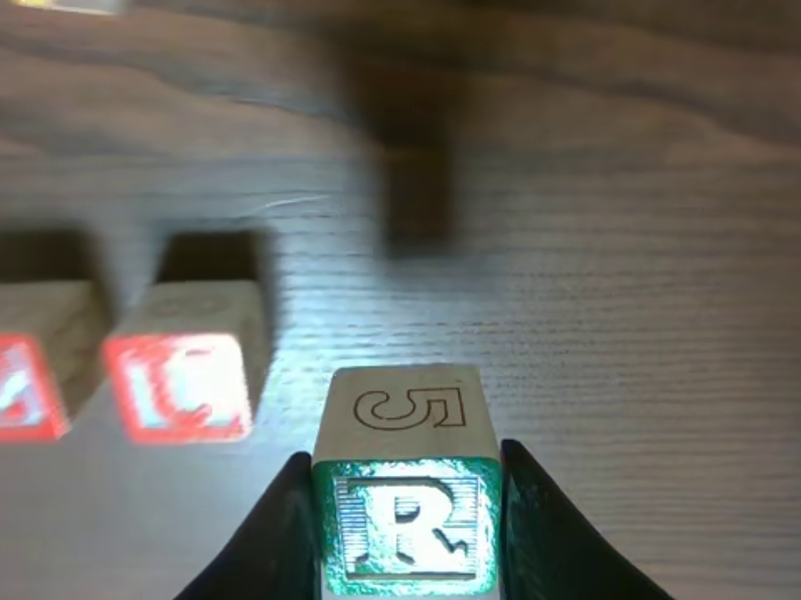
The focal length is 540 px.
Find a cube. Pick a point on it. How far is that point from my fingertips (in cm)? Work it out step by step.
Where the fingertips would meet: at (393, 497), depth ≈ 9.5 cm
Cube: at (405, 470), depth ≈ 8.4 cm
Forward = object depth - fingertip depth = 8.4 - 9.5 = -1.1 cm
Right of the fingertips ≈ 0.2 cm
Down from the fingertips ≈ -0.8 cm
Distance = √(forward² + right² + down²) = √((-1.1)² + 0.2² + (-0.8)²) = 1.4 cm
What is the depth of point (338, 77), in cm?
12.8
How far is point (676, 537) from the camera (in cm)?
19.8
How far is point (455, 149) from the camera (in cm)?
13.6
